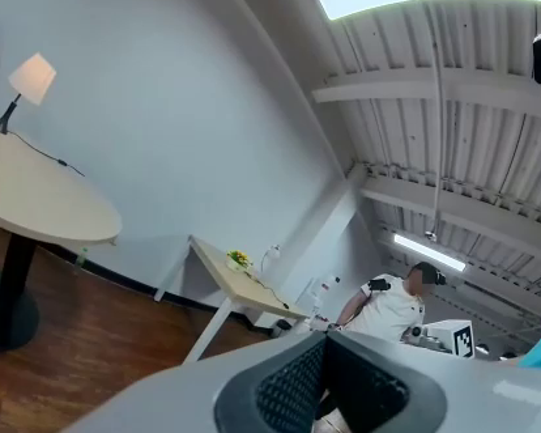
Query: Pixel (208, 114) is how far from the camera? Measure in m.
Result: 1.73m
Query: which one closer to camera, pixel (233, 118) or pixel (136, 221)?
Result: pixel (136, 221)
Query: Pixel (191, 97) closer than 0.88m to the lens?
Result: no
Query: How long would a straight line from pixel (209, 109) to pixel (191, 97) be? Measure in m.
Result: 0.19m
